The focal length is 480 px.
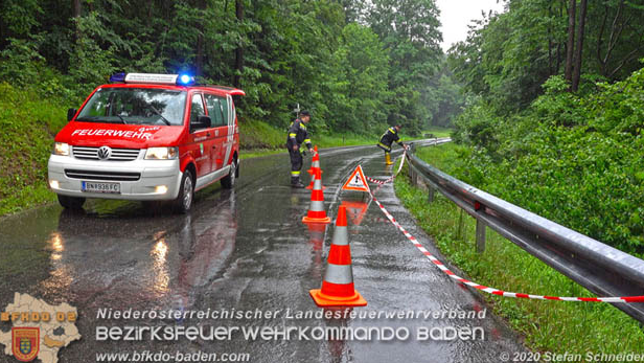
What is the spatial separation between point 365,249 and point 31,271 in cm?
386

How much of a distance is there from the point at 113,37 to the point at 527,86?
19.2 metres

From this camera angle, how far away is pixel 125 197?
7499mm

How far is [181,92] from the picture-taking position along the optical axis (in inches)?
353

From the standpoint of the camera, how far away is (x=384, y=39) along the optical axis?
3132 inches

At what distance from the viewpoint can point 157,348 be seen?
132 inches

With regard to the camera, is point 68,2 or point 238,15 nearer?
point 68,2

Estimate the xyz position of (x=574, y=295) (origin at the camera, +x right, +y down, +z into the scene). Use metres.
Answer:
(2.96, 1.34, 5.64)

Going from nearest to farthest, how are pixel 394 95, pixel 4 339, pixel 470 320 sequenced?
pixel 4 339 < pixel 470 320 < pixel 394 95

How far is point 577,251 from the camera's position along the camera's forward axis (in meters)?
3.46

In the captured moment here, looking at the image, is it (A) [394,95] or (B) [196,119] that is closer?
(B) [196,119]

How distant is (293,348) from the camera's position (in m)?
3.39

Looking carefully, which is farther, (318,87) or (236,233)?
(318,87)

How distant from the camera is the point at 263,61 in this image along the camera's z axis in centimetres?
3173

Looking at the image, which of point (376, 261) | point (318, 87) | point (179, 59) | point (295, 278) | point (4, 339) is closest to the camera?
point (4, 339)

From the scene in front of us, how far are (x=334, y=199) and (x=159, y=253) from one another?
559 cm

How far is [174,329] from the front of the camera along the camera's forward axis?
12.0 ft

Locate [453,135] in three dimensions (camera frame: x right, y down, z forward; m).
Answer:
(11.14, -3.90, 40.89)

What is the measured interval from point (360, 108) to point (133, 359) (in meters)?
56.3

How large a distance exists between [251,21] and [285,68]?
618 centimetres

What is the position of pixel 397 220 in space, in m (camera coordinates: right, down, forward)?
(1.37, 0.70, 8.72)

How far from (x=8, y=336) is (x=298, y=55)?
3413 centimetres

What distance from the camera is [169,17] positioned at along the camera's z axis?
24894mm
